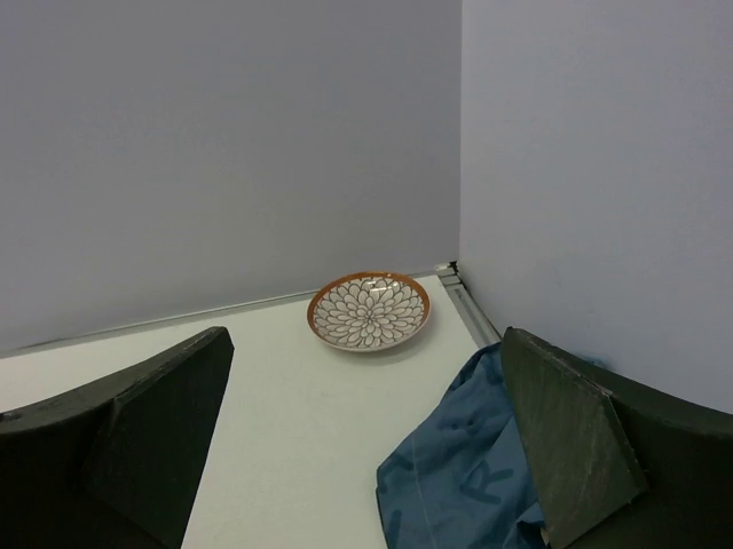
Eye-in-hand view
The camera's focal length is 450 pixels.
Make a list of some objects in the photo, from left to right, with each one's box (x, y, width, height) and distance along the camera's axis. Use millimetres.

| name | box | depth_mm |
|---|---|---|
| patterned bowl | [307, 271, 124, 81] | 778 |
| dark blue cloth | [377, 344, 167, 205] | 519 |

